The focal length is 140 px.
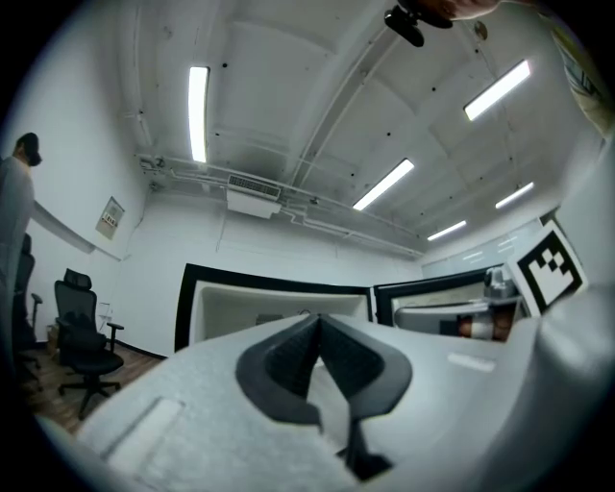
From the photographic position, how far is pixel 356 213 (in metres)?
3.396

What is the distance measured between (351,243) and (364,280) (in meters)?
0.961

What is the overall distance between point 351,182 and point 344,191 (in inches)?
11.08

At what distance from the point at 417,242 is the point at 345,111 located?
4.726 m

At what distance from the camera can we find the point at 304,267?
2817 mm

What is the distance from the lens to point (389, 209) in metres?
3.409

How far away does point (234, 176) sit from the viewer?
1.958m

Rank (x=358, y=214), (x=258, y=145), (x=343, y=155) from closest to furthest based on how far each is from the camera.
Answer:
(x=258, y=145)
(x=343, y=155)
(x=358, y=214)

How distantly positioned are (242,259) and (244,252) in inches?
5.69

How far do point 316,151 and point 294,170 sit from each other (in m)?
0.480

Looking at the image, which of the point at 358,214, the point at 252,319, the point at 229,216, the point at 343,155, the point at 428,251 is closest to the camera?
the point at 252,319

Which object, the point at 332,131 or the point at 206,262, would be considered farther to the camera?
the point at 206,262

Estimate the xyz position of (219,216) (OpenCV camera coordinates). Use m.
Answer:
(-1.717, -0.527, 2.422)

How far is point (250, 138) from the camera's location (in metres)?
1.812

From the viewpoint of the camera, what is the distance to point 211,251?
7.172ft

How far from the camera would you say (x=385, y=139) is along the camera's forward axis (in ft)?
6.200

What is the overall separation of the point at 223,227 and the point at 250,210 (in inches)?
22.83

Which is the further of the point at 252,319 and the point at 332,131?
the point at 332,131

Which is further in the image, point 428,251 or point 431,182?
point 428,251

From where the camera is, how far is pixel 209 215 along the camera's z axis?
92.32 inches

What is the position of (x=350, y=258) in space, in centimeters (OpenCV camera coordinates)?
(92.4, 33.8, 338.2)

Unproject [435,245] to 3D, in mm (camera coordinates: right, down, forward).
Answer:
(4186, 23, 4017)

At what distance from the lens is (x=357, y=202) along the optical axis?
2.351 metres
